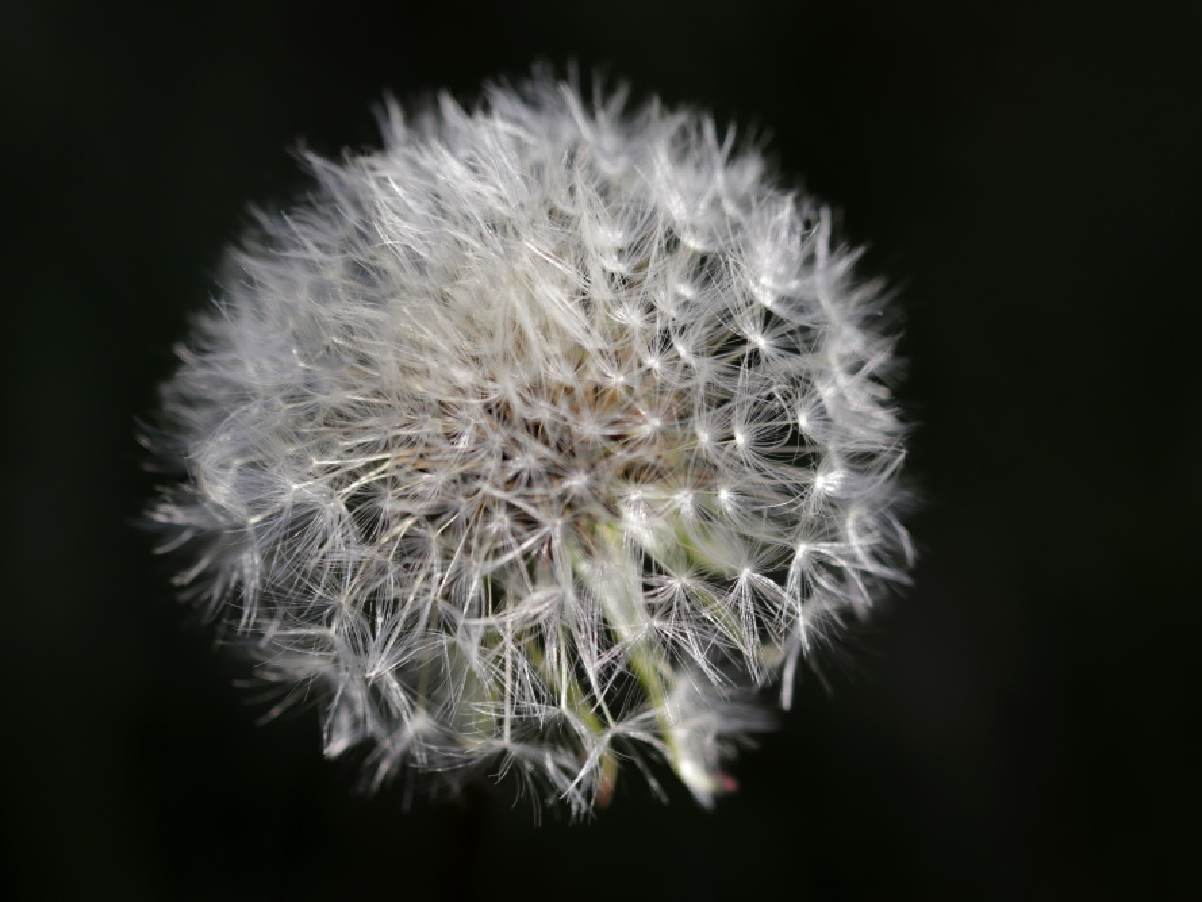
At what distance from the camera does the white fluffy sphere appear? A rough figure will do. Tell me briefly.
Close to 66 millimetres.
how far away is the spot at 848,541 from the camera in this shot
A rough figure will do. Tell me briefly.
It's 70 millimetres away.
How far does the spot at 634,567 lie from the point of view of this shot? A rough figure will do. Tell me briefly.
The camera is 66 millimetres from the spot at 634,567.
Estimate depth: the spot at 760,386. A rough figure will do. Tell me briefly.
Roughly 70 millimetres.
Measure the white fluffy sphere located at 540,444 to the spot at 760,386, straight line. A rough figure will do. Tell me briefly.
Around 13 millimetres.
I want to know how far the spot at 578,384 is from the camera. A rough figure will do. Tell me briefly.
Roughly 68 millimetres.
